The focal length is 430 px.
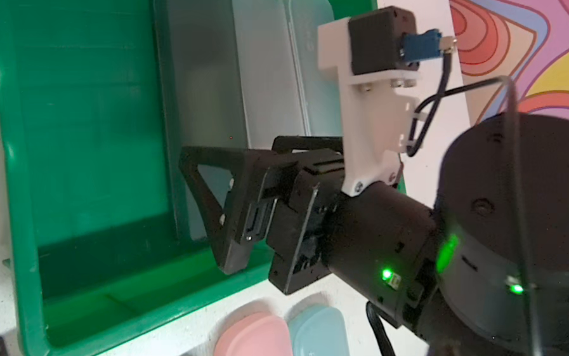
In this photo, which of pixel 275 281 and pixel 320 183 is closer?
pixel 320 183

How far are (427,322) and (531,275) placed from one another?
8.4 cm

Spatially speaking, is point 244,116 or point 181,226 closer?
point 181,226

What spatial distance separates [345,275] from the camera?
0.855 feet

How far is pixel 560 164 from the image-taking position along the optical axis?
176 mm

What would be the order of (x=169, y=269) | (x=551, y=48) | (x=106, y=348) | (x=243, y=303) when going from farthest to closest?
(x=551, y=48)
(x=243, y=303)
(x=169, y=269)
(x=106, y=348)

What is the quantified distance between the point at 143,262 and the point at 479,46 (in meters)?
0.687

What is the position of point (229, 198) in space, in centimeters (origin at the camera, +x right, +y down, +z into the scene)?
(-3.3, 1.0, 24.2)

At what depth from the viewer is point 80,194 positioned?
0.275 metres

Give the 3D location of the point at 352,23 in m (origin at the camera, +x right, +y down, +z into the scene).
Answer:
(0.037, -0.083, 0.245)

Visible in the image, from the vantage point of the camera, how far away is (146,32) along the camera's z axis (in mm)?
314

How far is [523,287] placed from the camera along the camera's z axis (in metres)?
0.162

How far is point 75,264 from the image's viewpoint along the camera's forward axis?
10.75 inches

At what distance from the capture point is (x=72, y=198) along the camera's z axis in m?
0.272

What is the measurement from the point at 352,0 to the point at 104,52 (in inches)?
10.88

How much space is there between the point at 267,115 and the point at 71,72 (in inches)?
6.83

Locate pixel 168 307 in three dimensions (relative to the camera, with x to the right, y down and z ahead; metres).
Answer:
(-0.072, 0.073, 0.262)

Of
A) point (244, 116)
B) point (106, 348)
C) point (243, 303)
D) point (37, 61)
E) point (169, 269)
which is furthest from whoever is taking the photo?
point (243, 303)

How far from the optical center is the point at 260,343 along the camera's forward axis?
1.241 feet

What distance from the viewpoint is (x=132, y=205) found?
0.304 m

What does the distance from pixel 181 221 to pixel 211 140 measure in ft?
0.206

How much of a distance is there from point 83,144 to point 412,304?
0.721 feet

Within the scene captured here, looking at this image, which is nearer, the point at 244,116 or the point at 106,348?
the point at 106,348
